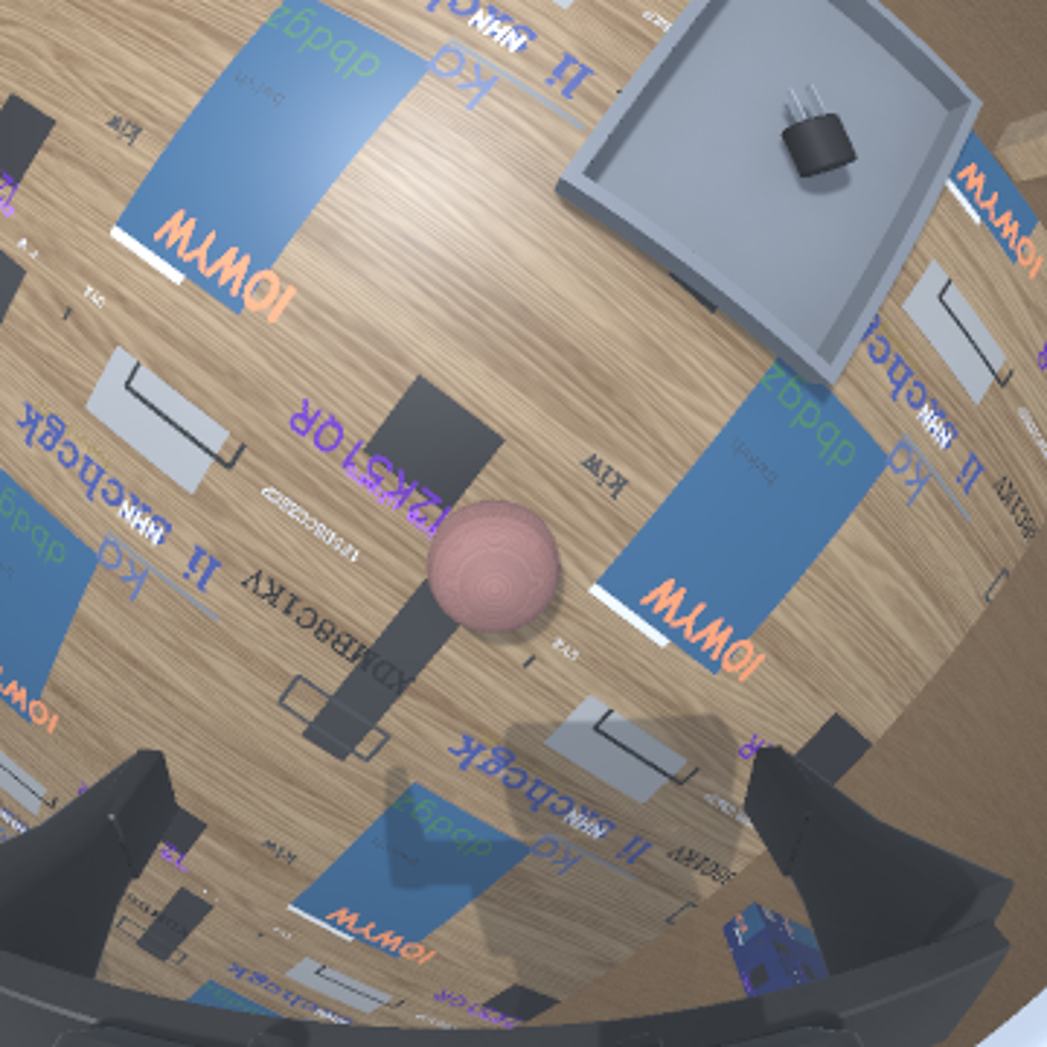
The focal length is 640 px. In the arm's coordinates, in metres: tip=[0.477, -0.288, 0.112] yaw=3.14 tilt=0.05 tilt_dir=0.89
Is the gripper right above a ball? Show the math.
Ball: pixel (492, 565)
Spot straight below the gripper: (472, 548)
Error right in the picture ≈ 0.008 m
Error up in the picture ≈ -0.005 m
Picture right, in the arm's axes = (cos(yaw), sin(yaw)) = (cos(3.14), sin(3.14)) = (-1.000, 0.002)
Picture up, in the arm's axes = (-sin(yaw), cos(yaw)) = (-0.002, -1.000)
Move = error right · picture right + error up · picture up = 0.008 · (-1.000, 0.002) + (-0.005) · (-0.002, -1.000) = (-0.008, 0.005) m
Goal = tip + move = (0.477, -0.288) + (-0.008, 0.005) = (0.469, -0.283) m
Distance to move = √((-0.008)² + 0.005²) = 0.009 m
Lined up (within 0.02 m)? 0.009 < 0.02, so yes
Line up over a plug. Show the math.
Plug: pixel (815, 138)
Spot straight below the gripper: (472, 548)
Error right in the picture ≈ 0.154 m
Error up in the picture ≈ 0.180 m
Picture right, in the arm's axes = (cos(yaw), sin(yaw)) = (cos(3.14), sin(3.14)) = (-1.000, 0.002)
Picture up, in the arm's axes = (-sin(yaw), cos(yaw)) = (-0.002, -1.000)
Move = error right · picture right + error up · picture up = 0.154 · (-1.000, 0.002) + 0.180 · (-0.002, -1.000) = (-0.154, -0.180) m
Goal = tip + move = (0.477, -0.288) + (-0.154, -0.180) = (0.323, -0.468) m
Distance to move = √((-0.154)² + (-0.180)²) = 0.237 m
Lined up already (within 0.02 m)? 0.237 ≥ 0.02, so no
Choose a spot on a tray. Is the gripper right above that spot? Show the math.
Tray: pixel (748, 175)
Spot straight below the gripper: (472, 548)
Error right in the picture ≈ 0.129 m
Error up in the picture ≈ 0.164 m
Picture right, in the arm's axes = (cos(yaw), sin(yaw)) = (cos(3.14), sin(3.14)) = (-1.000, 0.002)
Picture up, in the arm's axes = (-sin(yaw), cos(yaw)) = (-0.002, -1.000)
Move = error right · picture right + error up · picture up = 0.129 · (-1.000, 0.002) + 0.164 · (-0.002, -1.000) = (-0.129, -0.164) m
Goal = tip + move = (0.477, -0.288) + (-0.129, -0.164) = (0.348, -0.452) m
Distance to move = √((-0.129)² + (-0.164)²) = 0.209 m
Lined up (within 0.02 m)? 0.209 ≥ 0.02, so no
